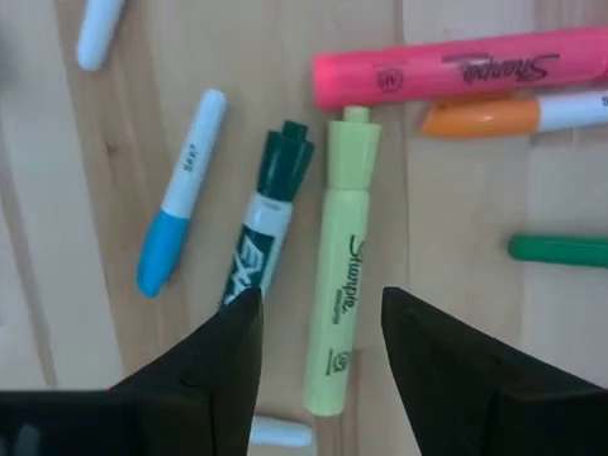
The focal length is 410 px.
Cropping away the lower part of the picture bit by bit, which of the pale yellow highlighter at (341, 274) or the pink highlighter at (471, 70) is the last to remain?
The pink highlighter
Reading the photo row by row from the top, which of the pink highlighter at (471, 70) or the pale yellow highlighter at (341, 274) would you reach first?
The pink highlighter
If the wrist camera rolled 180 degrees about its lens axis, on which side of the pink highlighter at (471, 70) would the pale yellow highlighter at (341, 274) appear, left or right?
Right
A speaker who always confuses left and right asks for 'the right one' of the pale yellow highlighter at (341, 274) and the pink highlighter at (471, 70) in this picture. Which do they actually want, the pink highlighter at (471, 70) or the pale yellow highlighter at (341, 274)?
The pale yellow highlighter
